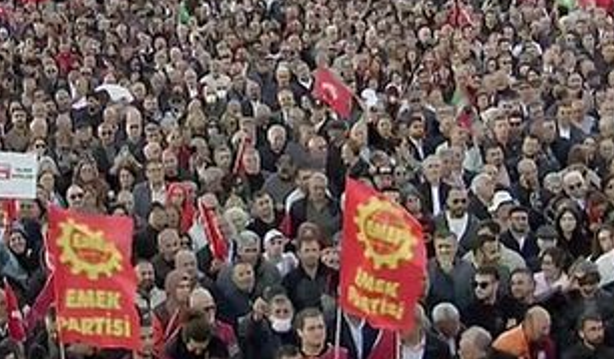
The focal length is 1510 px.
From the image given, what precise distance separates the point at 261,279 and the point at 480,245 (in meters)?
1.24

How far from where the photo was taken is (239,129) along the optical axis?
11.8 meters

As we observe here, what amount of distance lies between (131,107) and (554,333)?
6.24 meters

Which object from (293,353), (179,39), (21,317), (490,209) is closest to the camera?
(293,353)

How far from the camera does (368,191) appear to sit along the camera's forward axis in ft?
24.1

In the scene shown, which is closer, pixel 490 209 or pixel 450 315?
pixel 450 315

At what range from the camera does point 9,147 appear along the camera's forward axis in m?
12.0

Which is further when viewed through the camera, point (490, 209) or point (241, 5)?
point (241, 5)

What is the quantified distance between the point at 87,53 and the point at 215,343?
30.1ft

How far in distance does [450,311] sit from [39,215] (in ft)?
10.8

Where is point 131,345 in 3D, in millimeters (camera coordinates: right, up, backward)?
(-809, -767, -6939)

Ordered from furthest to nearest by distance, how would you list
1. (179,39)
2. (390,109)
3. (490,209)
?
(179,39) > (390,109) > (490,209)

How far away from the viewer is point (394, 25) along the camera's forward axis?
1785 centimetres

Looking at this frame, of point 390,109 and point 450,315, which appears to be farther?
point 390,109

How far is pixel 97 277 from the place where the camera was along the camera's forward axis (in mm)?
7066

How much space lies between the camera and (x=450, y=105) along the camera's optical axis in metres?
13.3

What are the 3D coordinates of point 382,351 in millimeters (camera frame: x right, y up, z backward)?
(363, -834, -7323)

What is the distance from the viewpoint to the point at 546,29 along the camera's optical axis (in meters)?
17.6

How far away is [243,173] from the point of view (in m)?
11.0

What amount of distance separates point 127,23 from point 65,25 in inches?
48.5

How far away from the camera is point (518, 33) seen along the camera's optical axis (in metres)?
17.6

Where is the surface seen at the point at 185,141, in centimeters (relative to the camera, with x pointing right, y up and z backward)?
(-95, 30, -1181)

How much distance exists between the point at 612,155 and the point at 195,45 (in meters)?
7.51
